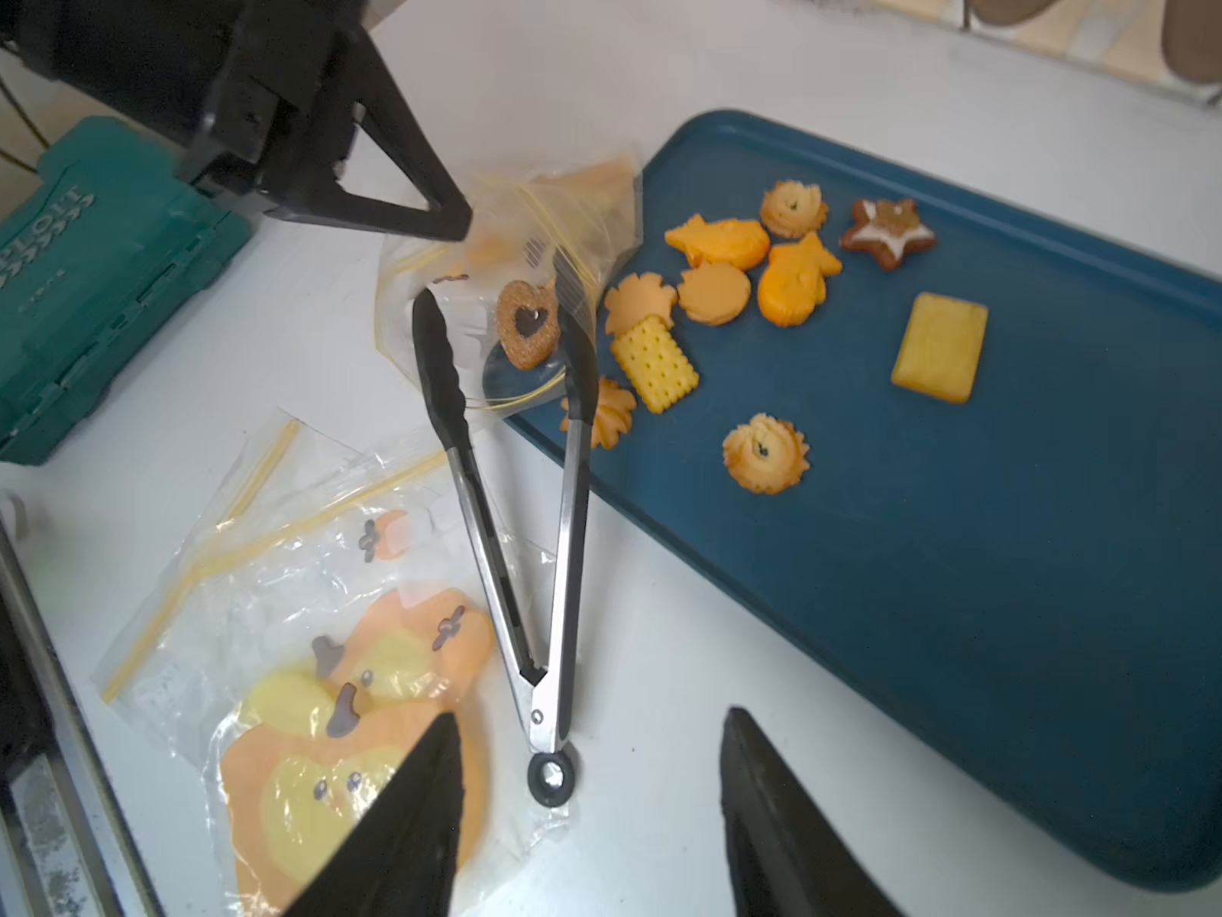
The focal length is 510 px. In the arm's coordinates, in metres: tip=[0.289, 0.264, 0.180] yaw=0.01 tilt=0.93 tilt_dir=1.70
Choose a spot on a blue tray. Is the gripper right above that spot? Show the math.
Blue tray: pixel (1031, 558)
Going straight down, the gripper lands at: (641, 728)
Offset right in the image ~ 0.185 m
Offset up in the image ~ 0.067 m
Image right, in the arm's axes = (cos(yaw), sin(yaw)) = (cos(0.01), sin(0.01)) = (1.000, 0.010)
Image up, in the arm's axes = (-sin(yaw), cos(yaw)) = (-0.010, 1.000)
Move = offset right * image right + offset up * image up = 0.185 * (1.000, 0.010) + 0.067 * (-0.010, 1.000) = (0.184, 0.069) m
Goal = tip + move = (0.289, 0.264) + (0.184, 0.069) = (0.473, 0.333) m
Length of the move = sqrt(0.184**2 + 0.069**2) = 0.197 m
Lined up (within 0.02 m)? 0.197 >= 0.02, so no
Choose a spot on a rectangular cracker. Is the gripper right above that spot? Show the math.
Rectangular cracker: pixel (659, 371)
Going straight down, the gripper lands at: (641, 728)
Offset right in the image ~ 0.020 m
Offset up in the image ~ 0.173 m
Image right, in the arm's axes = (cos(yaw), sin(yaw)) = (cos(0.01), sin(0.01)) = (1.000, 0.010)
Image up, in the arm's axes = (-sin(yaw), cos(yaw)) = (-0.010, 1.000)
Move = offset right * image right + offset up * image up = 0.020 * (1.000, 0.010) + 0.173 * (-0.010, 1.000) = (0.018, 0.173) m
Goal = tip + move = (0.289, 0.264) + (0.018, 0.173) = (0.307, 0.437) m
Length of the move = sqrt(0.018**2 + 0.173**2) = 0.174 m
Lined up (within 0.02 m)? 0.174 >= 0.02, so no
